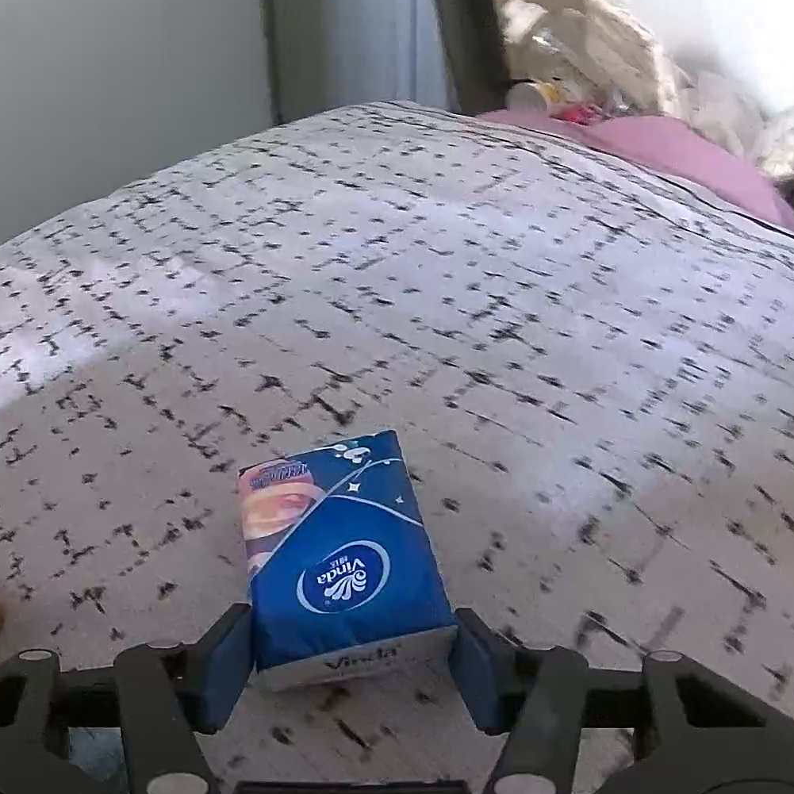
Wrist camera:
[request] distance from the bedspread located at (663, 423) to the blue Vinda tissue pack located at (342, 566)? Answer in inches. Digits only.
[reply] 6.1
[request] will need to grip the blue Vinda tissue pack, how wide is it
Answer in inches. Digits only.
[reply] 1.7
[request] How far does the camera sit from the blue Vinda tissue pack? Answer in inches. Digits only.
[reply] 5.4
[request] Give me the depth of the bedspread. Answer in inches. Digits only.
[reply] 8.5
